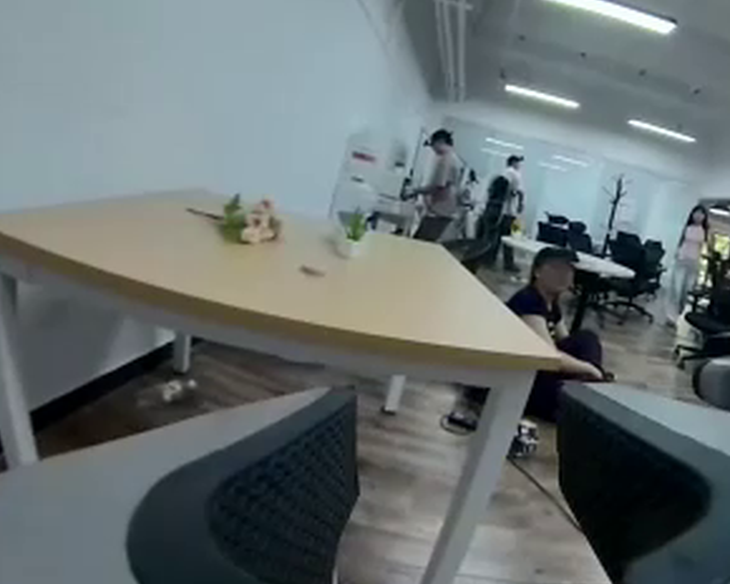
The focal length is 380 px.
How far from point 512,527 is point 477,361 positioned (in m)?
0.948

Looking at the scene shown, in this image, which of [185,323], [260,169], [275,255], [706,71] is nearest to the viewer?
[185,323]

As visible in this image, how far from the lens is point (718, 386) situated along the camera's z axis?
14.6 cm

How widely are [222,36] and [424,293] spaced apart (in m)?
1.307

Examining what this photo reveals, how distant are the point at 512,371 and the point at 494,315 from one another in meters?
0.179

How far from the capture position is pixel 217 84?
1.397 meters

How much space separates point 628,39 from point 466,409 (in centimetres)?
493.3

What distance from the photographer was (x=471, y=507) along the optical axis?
0.728 metres

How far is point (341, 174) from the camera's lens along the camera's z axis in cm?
319.4

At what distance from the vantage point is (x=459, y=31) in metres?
3.492

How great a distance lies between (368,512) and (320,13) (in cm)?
241.6

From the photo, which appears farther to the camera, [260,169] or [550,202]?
[550,202]

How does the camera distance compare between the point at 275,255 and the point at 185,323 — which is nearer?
the point at 185,323

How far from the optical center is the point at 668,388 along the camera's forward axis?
88.14 inches

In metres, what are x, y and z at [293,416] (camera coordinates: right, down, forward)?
(-0.017, 0.029, 0.091)

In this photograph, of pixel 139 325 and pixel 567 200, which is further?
pixel 567 200

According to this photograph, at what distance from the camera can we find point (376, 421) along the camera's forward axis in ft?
5.494

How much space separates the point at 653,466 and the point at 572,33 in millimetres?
5706

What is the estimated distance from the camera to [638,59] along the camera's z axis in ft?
11.968

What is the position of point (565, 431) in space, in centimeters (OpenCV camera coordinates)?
(5.0, 3.9, 9.1)

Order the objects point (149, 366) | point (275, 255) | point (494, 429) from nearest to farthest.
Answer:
1. point (494, 429)
2. point (275, 255)
3. point (149, 366)

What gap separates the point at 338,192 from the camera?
322.7cm

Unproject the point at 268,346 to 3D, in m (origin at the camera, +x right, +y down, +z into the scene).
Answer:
(-0.141, 0.080, 0.579)
